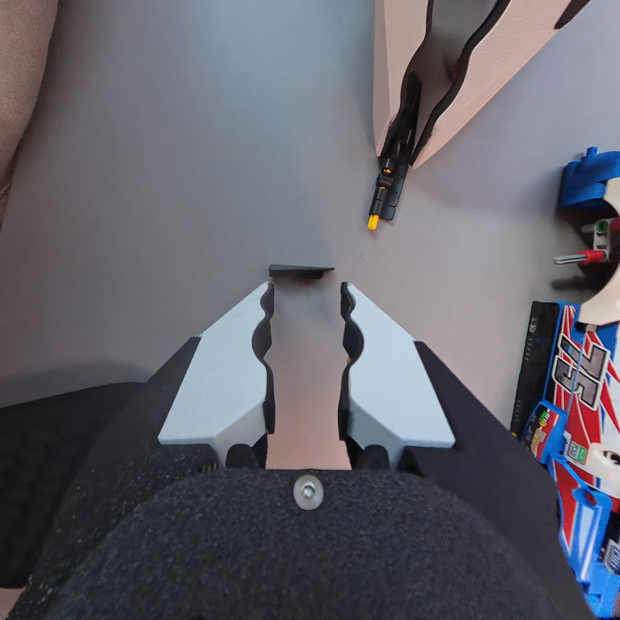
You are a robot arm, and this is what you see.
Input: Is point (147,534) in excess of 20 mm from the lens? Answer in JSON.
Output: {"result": true}
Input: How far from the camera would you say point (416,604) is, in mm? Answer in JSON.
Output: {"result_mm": 38}
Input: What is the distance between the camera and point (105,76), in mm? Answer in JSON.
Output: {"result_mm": 143}
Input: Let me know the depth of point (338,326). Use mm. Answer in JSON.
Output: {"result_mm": 168}
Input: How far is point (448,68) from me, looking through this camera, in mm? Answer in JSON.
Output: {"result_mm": 144}
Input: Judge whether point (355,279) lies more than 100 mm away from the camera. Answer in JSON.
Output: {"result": true}
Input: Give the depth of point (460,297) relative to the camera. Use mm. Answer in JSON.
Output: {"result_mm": 166}
